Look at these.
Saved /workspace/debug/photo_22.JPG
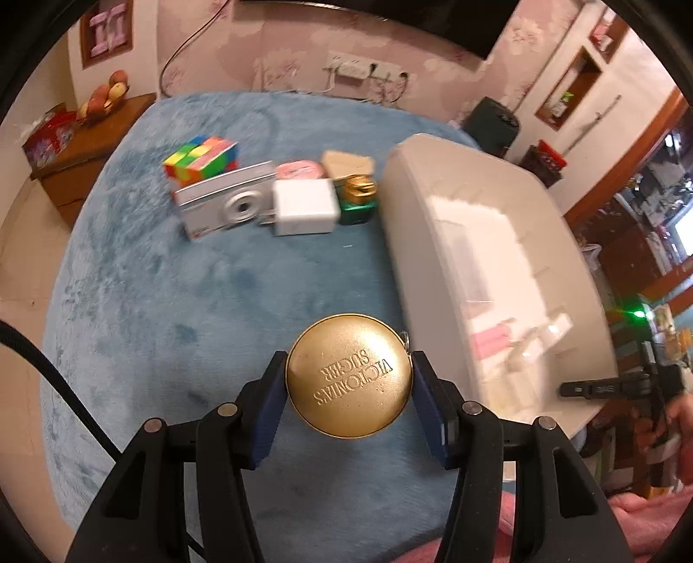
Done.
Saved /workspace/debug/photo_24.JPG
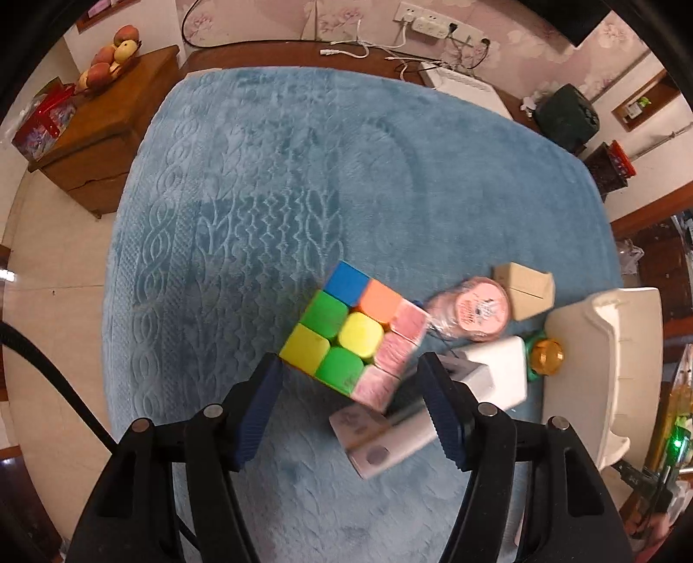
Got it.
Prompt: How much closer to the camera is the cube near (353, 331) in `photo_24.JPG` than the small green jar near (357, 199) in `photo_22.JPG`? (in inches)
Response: 5.6 inches.

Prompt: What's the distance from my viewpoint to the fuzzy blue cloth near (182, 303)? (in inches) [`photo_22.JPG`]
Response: 7.8 inches.

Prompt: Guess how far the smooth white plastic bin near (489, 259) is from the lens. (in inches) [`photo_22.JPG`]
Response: 12.2 inches.

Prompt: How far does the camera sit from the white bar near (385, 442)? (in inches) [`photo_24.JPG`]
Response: 4.4 inches.

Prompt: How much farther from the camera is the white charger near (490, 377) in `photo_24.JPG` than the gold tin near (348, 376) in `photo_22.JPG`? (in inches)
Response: 1.2 inches.

